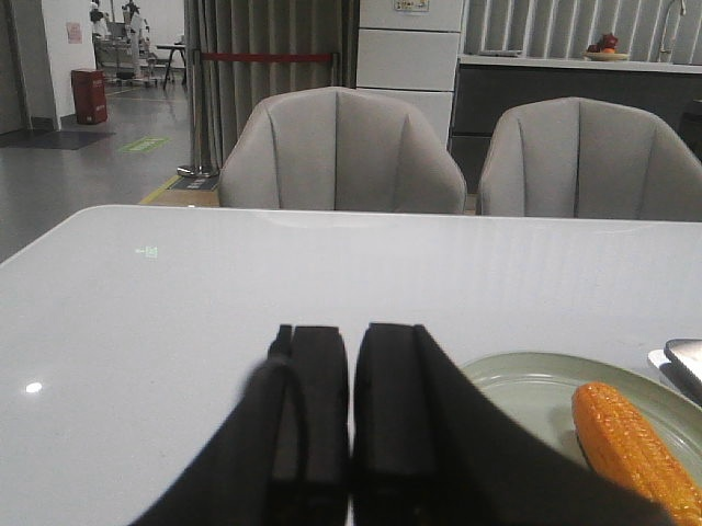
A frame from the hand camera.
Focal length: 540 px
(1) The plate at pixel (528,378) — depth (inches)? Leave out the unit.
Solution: 17.1
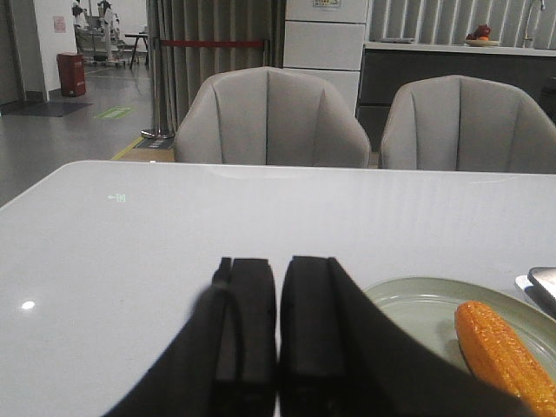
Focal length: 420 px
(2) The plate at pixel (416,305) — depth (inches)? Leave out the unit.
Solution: 16.8
